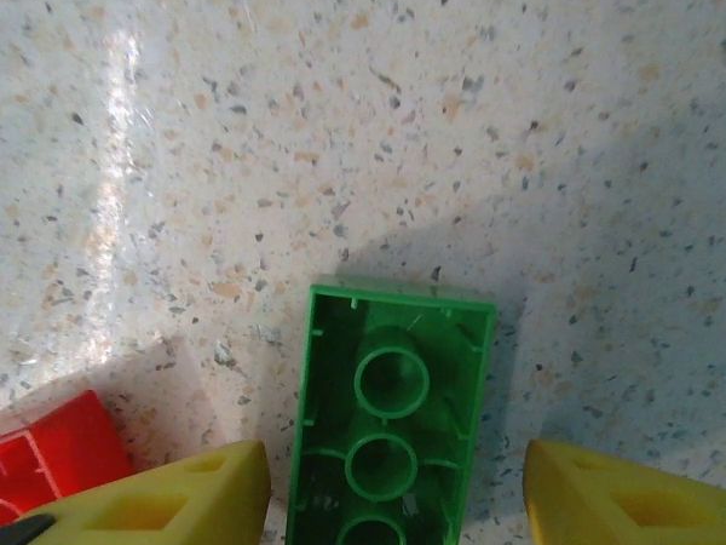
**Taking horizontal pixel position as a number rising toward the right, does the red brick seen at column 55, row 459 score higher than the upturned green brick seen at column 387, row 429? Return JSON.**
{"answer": "no"}

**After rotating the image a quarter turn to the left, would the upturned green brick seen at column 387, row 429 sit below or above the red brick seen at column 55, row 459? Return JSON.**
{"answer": "above"}

